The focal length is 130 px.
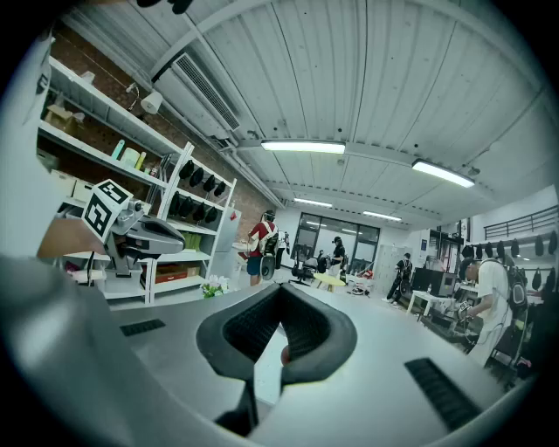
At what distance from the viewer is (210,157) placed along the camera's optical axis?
2.398 meters

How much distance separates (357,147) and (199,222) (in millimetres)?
3041

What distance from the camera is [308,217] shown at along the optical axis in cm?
583.4

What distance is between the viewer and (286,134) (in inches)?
82.70

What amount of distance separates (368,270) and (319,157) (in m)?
4.862

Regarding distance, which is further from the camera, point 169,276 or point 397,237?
point 397,237

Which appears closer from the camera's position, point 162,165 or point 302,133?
point 162,165

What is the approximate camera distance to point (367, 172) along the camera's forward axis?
94.22 inches

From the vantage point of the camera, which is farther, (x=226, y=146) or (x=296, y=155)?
(x=296, y=155)

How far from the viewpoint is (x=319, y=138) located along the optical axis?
1957 mm

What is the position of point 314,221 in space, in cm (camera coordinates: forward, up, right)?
(573.0, -14.3, 151.1)

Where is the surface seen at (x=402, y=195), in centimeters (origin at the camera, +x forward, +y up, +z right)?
(263.7, 58.0, 307.3)

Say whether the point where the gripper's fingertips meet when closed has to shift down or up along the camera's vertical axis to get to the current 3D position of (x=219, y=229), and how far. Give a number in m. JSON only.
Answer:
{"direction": "down", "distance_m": 0.139}

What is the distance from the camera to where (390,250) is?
401.7 cm

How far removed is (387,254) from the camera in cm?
404.7

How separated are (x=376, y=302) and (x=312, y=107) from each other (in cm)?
485.3

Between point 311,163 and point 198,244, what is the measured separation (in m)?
2.784

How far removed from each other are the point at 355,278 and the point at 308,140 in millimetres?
5108

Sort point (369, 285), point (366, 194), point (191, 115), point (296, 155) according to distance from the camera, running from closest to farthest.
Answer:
point (191, 115) → point (296, 155) → point (366, 194) → point (369, 285)

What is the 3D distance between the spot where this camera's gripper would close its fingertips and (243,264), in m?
3.306

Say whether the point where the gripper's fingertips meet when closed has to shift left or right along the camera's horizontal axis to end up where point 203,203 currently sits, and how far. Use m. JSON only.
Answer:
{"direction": "left", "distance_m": 1.082}

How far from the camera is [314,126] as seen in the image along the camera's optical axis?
5.688 feet

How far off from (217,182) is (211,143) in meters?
0.843

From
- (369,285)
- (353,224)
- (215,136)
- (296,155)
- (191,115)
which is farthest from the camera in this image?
(353,224)

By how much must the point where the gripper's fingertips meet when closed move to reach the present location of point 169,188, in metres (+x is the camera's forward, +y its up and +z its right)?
(1.133, 0.395, -1.255)

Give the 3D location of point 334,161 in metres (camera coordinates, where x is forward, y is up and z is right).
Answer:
(2.432, 1.140, 1.070)

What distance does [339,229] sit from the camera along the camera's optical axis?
17.601 feet
